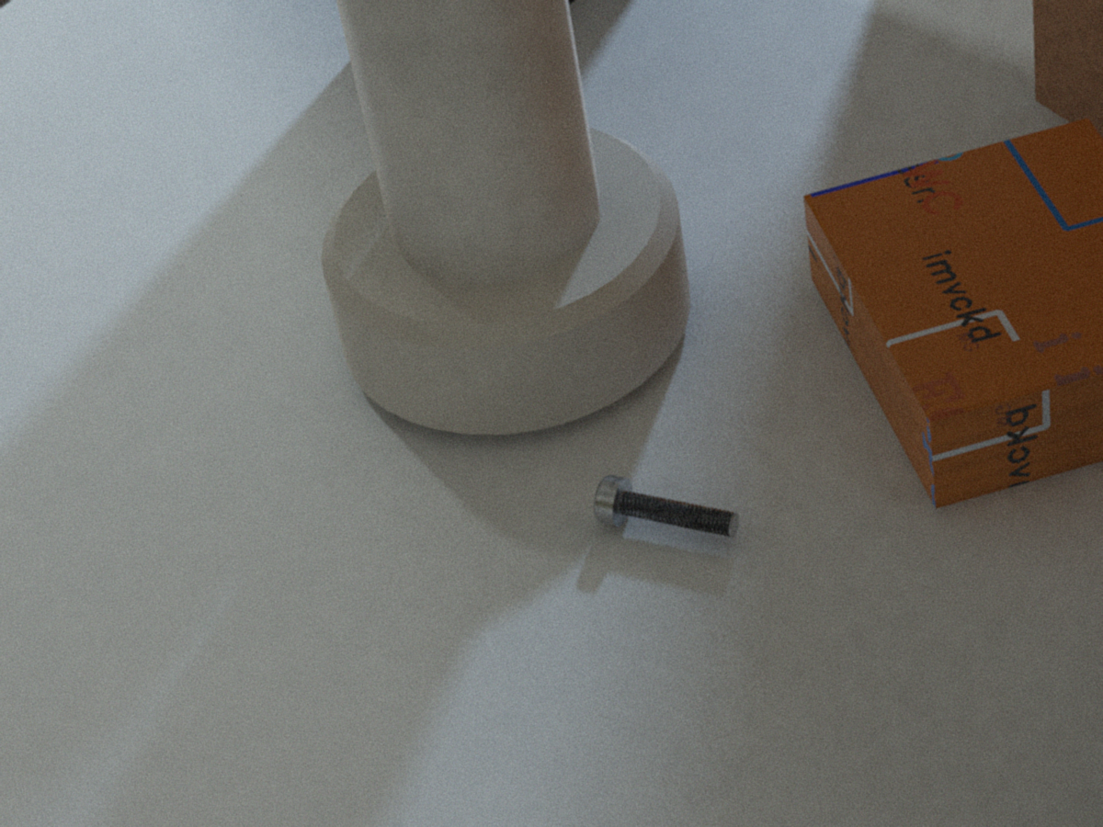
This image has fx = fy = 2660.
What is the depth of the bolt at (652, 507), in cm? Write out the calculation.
Physical span ≈ 3.4 cm
Opposite edges: (594, 496), (738, 525)
Span in the image = √((738 - 594)² + (525 - 496)²) = 147 px
Distance from the camera = focal length × physical span / span in the image = 2660 × 3.4 / 147 = 61.5 cm
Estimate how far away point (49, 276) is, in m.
0.713
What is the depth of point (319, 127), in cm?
74.6
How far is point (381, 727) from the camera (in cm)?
57.5
